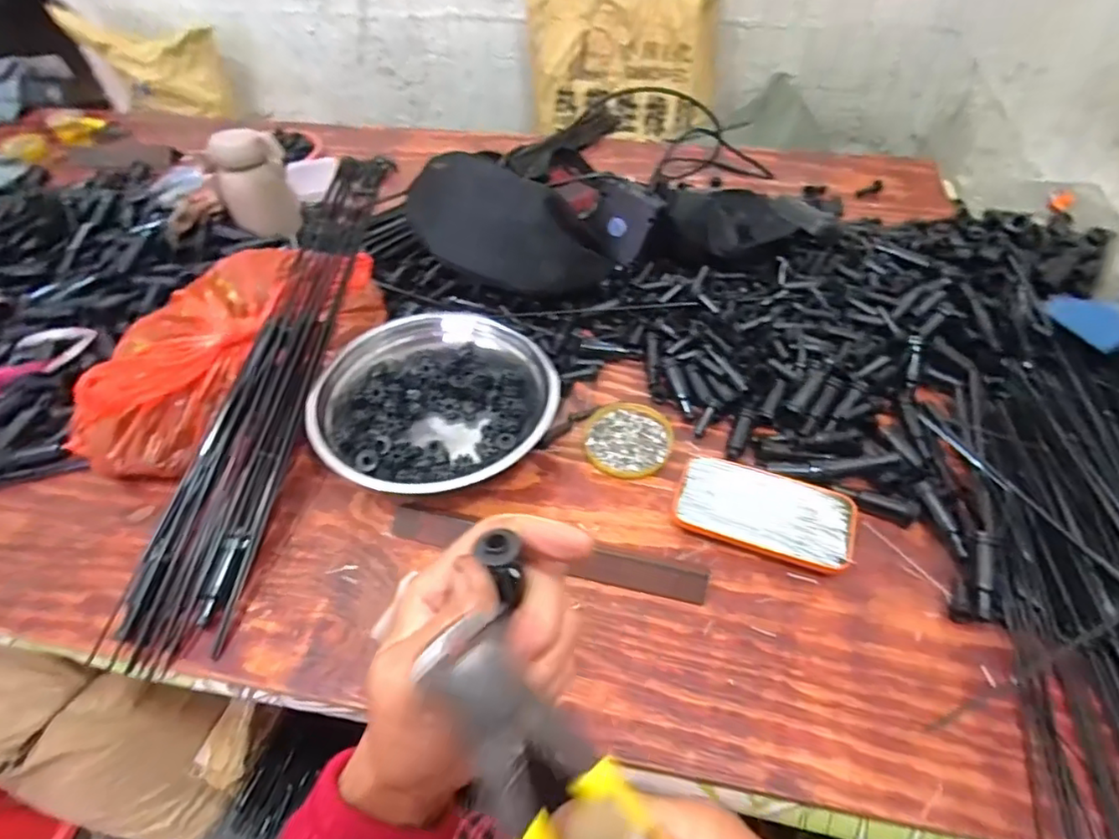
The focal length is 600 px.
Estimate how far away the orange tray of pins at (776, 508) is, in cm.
52.1
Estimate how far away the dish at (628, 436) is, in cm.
58.5
